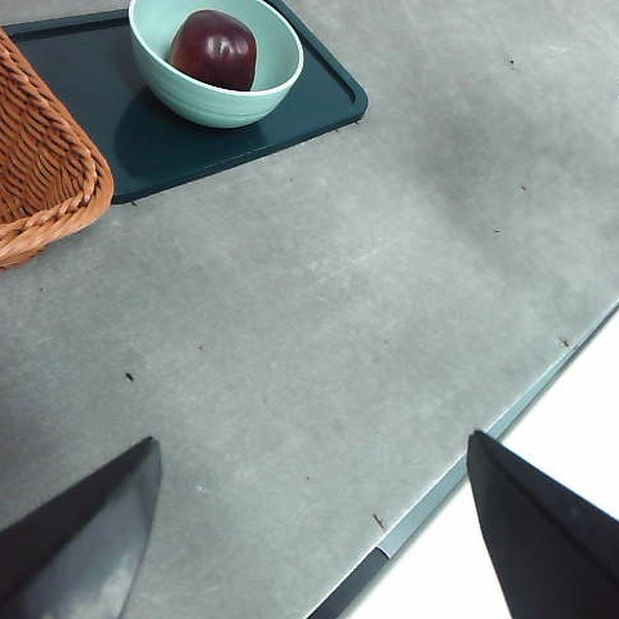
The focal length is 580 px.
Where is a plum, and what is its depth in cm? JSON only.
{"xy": [218, 49], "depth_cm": 39.4}
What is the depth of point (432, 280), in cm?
43.9
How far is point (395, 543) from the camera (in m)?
0.328
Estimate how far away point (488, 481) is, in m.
0.108
